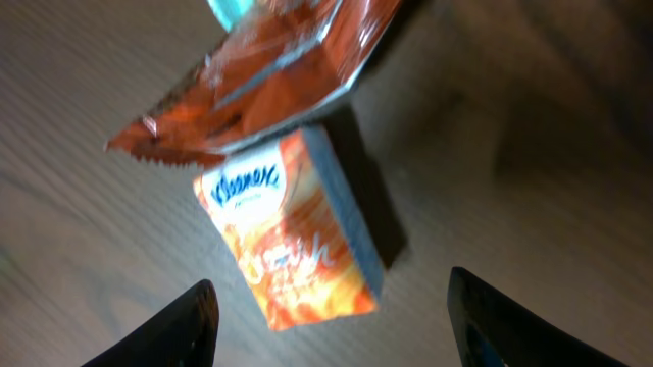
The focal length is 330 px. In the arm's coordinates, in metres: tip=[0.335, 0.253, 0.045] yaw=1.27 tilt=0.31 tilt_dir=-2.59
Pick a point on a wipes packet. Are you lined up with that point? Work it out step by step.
Wipes packet: at (275, 197)
Spot straight below the gripper: (339, 264)
Offset right in the picture ≈ -0.022 m
Offset up in the picture ≈ 0.024 m
Picture right, in the arm's axes = (cos(yaw), sin(yaw)) = (cos(1.27), sin(1.27)) = (0.296, 0.955)
Picture up, in the arm's axes = (-sin(yaw), cos(yaw)) = (-0.955, 0.296)
Move = offset right × picture right + offset up × picture up = -0.022 × (0.296, 0.955) + 0.024 × (-0.955, 0.296) = (-0.029, -0.014) m
Goal = tip + move = (0.335, 0.253) + (-0.029, -0.014) = (0.306, 0.239) m
Distance to move = √((-0.029)² + (-0.014)²) = 0.032 m
Lined up (within 0.02 m)? 0.032 ≥ 0.02, so no
